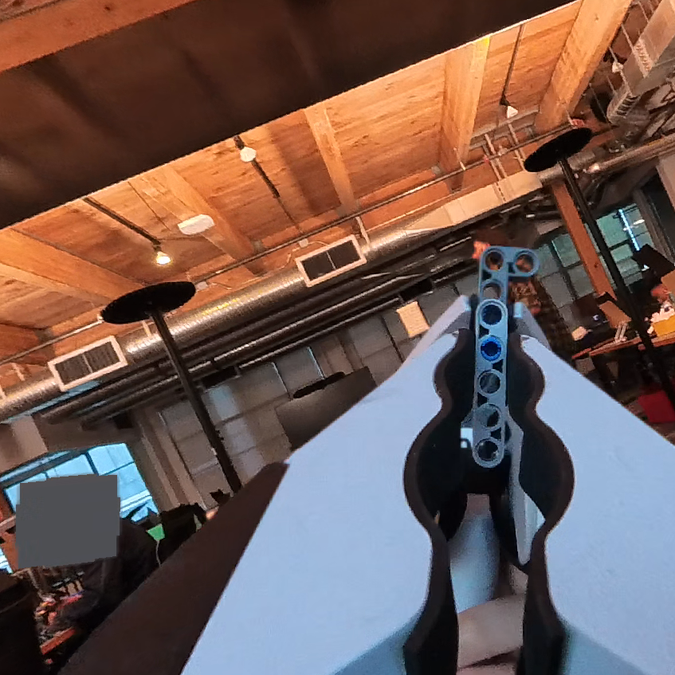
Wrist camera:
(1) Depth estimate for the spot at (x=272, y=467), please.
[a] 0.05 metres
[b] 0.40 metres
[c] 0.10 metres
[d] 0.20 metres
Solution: [c] 0.10 metres
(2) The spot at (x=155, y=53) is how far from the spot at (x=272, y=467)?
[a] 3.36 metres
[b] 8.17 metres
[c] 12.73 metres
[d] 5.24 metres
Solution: [a] 3.36 metres
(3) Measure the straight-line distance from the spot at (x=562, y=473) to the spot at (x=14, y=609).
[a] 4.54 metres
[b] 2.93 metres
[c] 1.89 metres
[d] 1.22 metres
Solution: [b] 2.93 metres
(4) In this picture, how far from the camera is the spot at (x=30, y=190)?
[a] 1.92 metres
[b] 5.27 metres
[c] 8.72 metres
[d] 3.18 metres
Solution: [d] 3.18 metres
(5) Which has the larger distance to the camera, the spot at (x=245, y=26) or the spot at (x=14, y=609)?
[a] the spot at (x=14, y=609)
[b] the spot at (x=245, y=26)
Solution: [b] the spot at (x=245, y=26)
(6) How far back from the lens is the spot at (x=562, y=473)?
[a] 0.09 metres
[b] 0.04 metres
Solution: [a] 0.09 metres
